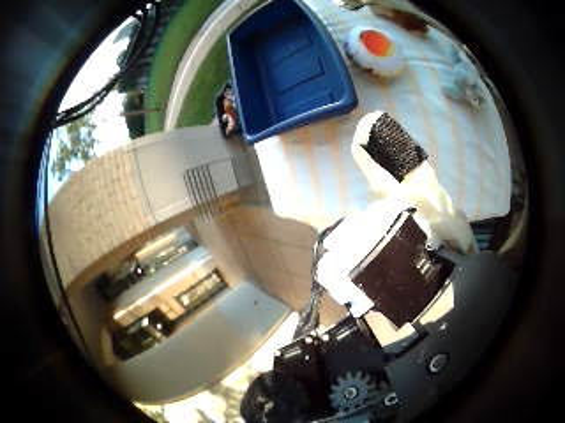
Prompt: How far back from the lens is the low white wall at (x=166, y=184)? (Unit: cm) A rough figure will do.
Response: Approx. 96 centimetres.

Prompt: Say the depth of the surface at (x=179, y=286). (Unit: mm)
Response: Approx. 3730 millimetres.

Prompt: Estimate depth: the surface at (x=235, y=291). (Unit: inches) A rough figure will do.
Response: Approx. 145 inches.

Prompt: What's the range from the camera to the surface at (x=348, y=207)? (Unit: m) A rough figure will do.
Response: Approx. 0.30 metres.

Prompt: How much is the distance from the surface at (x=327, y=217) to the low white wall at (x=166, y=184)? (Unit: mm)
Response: Approx. 1318 millimetres.

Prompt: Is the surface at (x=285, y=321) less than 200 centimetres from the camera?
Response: No.

